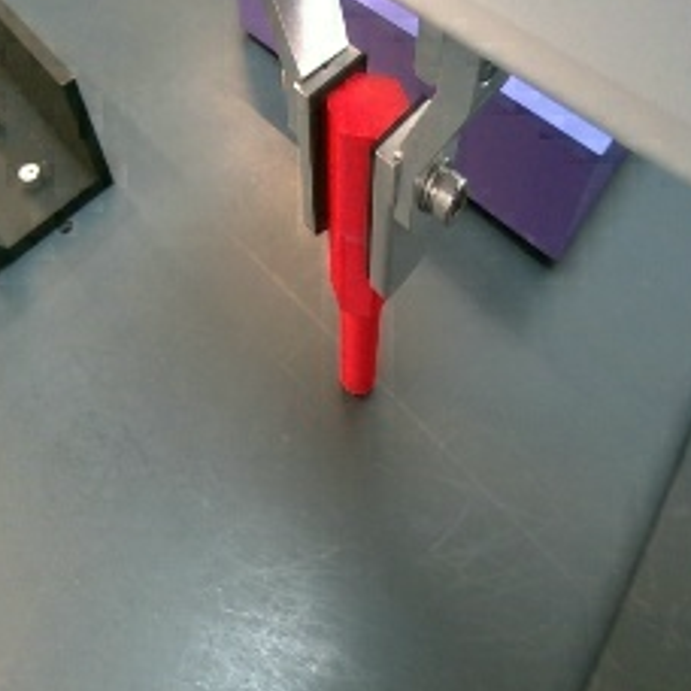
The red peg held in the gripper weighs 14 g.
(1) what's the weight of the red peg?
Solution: The red peg weighs 14 g.
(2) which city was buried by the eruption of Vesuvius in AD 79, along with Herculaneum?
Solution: Pompeii
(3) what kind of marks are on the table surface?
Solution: fine scratches
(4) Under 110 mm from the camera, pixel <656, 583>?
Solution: No.
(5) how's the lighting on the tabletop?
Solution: There's a bright glare patch near the bottom of the frame, with the rest fairly dim.
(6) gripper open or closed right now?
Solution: closed on a red peg
